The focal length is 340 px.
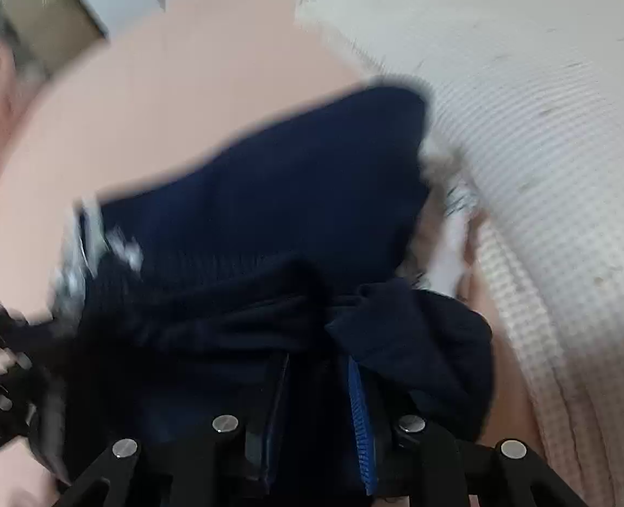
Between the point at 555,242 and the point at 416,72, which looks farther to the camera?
the point at 416,72

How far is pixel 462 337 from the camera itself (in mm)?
105

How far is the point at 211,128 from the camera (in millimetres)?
233

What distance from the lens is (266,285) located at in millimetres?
132

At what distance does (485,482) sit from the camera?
0.058 m

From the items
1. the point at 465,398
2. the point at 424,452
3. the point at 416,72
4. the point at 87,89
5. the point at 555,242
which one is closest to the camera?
the point at 424,452

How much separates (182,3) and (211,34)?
1.157ft

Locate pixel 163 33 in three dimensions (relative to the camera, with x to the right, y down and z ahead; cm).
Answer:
(-24.9, -36.8, 43.0)

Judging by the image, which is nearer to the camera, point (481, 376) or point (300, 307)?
point (481, 376)

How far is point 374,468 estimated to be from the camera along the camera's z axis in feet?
0.211

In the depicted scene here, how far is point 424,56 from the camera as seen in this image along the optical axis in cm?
20.3

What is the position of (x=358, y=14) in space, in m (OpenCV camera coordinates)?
(0.043, -0.232, 0.262)

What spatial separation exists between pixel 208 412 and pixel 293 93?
21.3 centimetres

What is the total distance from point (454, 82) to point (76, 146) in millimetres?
397

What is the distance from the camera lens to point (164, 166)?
0.226 meters

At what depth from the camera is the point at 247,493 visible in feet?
0.196

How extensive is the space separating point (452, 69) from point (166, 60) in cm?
34.4

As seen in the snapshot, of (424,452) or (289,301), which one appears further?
(289,301)

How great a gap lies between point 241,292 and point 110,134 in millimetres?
280

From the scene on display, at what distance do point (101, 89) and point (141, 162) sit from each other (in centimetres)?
29.2

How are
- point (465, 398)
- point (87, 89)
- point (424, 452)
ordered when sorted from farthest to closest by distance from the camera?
point (87, 89) → point (465, 398) → point (424, 452)

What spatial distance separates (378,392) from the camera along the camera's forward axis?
0.300ft

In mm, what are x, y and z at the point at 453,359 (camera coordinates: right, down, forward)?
(48, 36, 102)
